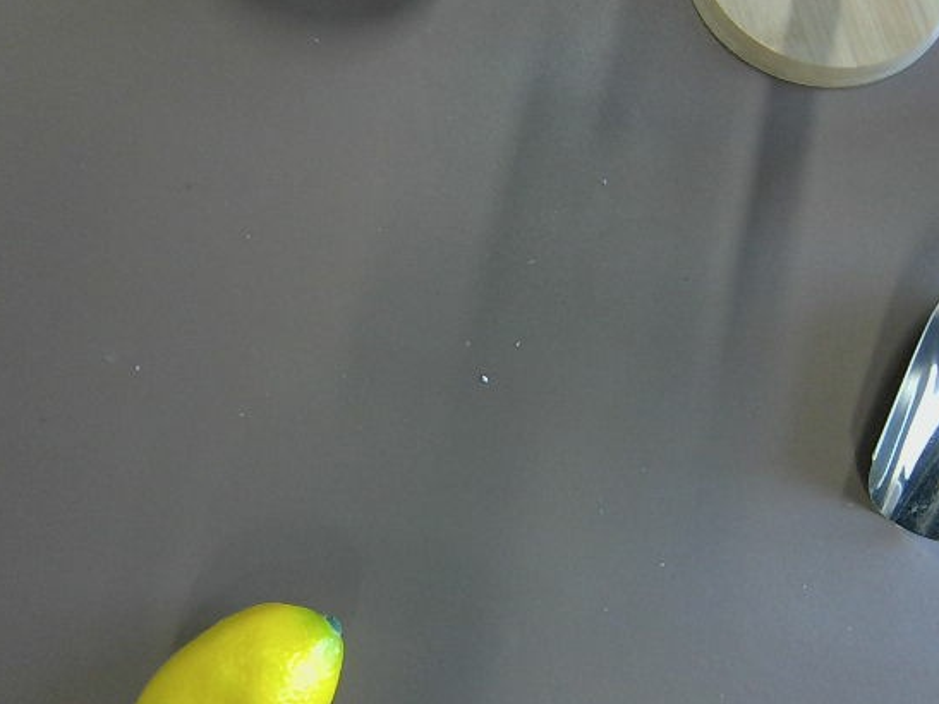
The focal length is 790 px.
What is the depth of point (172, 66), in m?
0.416
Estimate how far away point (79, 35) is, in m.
0.418
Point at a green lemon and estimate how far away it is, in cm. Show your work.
Pixel: (242, 694)
Endpoints: (148, 682), (337, 682)
Span in pixels = 337 - 148 = 189 px
Actual span ≈ 7.3 cm
Depth = focal length · actual span / span in pixels = 790 · 7.3 / 189 = 30.5 cm
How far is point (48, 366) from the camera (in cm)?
38.4
